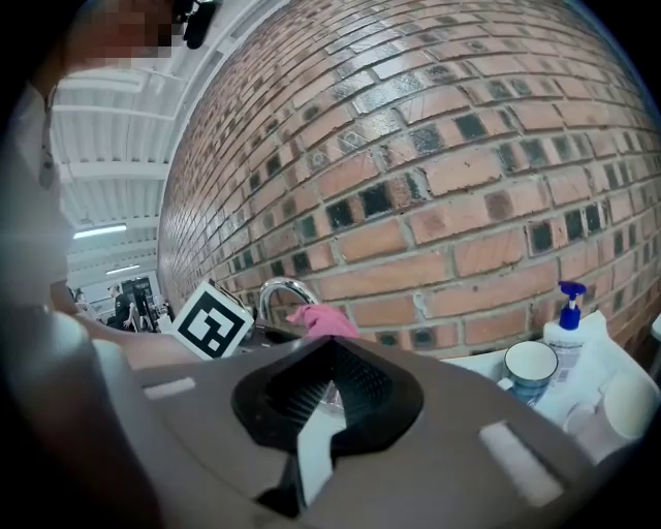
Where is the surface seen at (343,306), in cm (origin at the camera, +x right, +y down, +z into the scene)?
(2.1, 8.8, 29.7)

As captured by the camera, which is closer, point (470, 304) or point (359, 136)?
point (470, 304)

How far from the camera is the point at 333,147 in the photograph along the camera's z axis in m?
0.25

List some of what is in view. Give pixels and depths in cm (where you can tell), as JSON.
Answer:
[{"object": "cloth", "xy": [321, 321]}, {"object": "faucet", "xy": [282, 284], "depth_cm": 24.3}]

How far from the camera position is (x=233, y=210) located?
0.43 m

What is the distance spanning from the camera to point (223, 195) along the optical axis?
0.46 metres

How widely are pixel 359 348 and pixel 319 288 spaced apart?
0.775 ft

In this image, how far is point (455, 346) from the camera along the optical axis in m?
0.20

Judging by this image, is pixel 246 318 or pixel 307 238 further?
pixel 307 238

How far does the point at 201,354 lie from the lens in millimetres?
111

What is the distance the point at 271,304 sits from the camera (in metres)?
0.41

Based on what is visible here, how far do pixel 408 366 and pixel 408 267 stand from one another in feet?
0.62

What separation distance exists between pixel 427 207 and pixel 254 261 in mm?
423

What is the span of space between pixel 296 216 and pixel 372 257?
0.577 feet

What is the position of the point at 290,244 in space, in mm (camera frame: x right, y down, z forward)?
(-92, -37, 335)

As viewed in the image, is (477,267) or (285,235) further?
(285,235)

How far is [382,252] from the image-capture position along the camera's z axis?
24.4 centimetres

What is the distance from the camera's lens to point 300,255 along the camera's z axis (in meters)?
0.33
